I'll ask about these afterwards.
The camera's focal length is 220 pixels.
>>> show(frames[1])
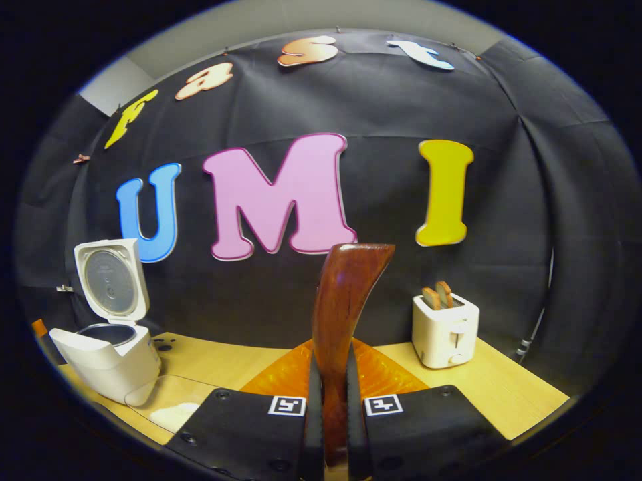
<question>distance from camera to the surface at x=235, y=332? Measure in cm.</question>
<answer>58.5</answer>
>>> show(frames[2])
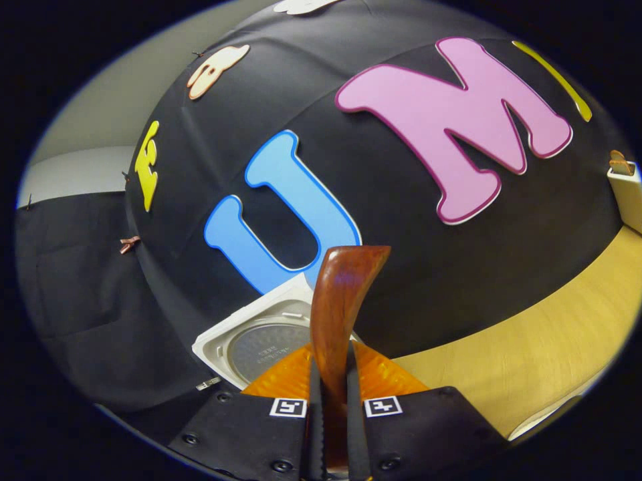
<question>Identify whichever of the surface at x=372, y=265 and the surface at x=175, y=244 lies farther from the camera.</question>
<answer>surface at x=175, y=244</answer>
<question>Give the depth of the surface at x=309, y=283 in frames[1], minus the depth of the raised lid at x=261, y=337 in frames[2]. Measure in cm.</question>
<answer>27.8</answer>
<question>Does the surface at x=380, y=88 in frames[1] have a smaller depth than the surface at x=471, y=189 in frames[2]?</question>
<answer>nope</answer>
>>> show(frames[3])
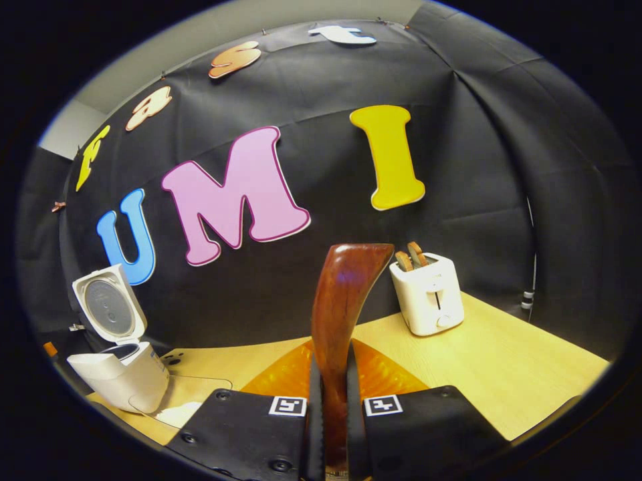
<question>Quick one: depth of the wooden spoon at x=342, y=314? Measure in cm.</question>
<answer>8.9</answer>
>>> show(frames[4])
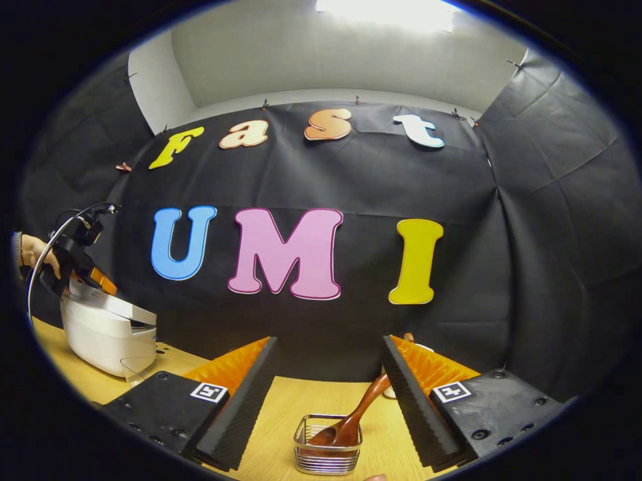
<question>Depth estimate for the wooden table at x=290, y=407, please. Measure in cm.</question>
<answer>36.8</answer>
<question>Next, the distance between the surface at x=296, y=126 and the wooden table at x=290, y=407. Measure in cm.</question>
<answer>116.9</answer>
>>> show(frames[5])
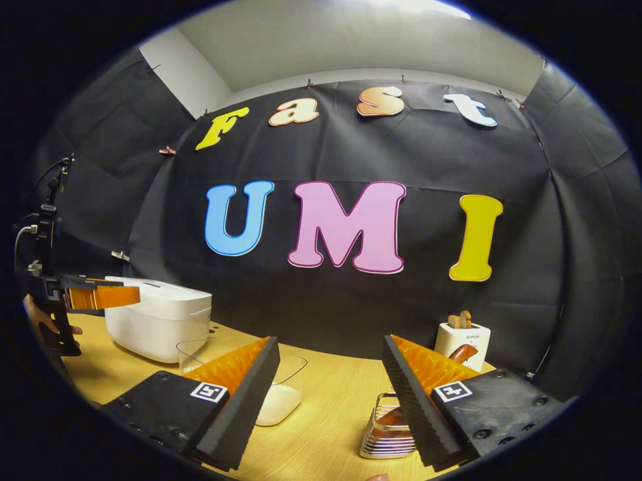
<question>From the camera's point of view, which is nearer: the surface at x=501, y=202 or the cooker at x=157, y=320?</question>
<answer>cooker at x=157, y=320</answer>
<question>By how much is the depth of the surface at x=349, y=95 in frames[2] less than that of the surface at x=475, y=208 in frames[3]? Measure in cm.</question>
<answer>20.2</answer>
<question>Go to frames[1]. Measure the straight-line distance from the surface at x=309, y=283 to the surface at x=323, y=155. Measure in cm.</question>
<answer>35.3</answer>
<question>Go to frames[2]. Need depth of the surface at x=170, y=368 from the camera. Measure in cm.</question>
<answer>48.7</answer>
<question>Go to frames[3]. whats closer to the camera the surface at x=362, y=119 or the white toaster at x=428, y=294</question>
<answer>white toaster at x=428, y=294</answer>
